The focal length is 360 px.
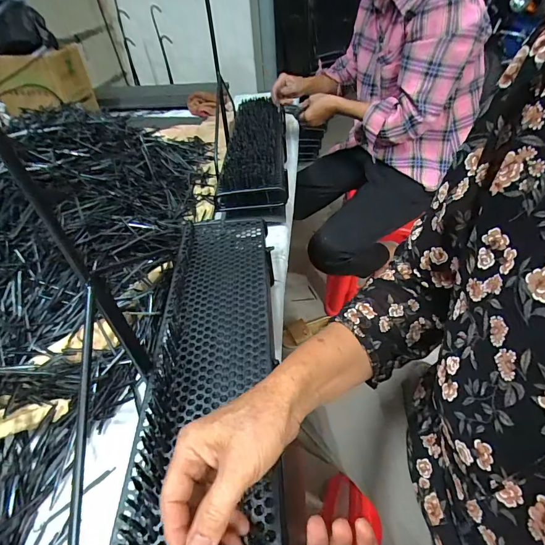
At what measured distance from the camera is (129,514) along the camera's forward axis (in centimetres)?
30.2

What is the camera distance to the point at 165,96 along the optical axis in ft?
4.962

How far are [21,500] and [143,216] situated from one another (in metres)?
0.497

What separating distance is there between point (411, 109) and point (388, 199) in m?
0.240

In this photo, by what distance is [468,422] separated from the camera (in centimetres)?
25.3

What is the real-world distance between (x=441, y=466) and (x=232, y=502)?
9.21 inches

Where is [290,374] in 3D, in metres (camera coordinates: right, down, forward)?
(0.015, 0.081, 0.286)

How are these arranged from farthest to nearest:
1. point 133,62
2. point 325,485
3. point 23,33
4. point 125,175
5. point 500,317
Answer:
point 133,62 > point 23,33 > point 325,485 > point 125,175 > point 500,317

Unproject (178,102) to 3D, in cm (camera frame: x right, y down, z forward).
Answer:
(-39.4, -71.2, 150.1)

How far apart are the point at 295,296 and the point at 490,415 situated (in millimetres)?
1236

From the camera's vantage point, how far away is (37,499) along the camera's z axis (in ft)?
1.305

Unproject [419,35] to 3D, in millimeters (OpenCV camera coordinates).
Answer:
(342, -552, 836)

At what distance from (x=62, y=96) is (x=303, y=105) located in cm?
87.2

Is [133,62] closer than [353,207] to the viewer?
No

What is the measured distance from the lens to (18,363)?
48.5 cm

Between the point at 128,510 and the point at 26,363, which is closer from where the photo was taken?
the point at 128,510

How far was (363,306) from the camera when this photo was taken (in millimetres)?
348

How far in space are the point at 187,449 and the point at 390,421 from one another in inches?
11.76

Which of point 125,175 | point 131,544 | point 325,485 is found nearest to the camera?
point 131,544

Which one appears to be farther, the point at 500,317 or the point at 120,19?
the point at 120,19

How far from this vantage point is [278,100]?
3.618ft

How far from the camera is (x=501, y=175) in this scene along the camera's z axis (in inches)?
9.30

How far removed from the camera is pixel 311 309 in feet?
4.783
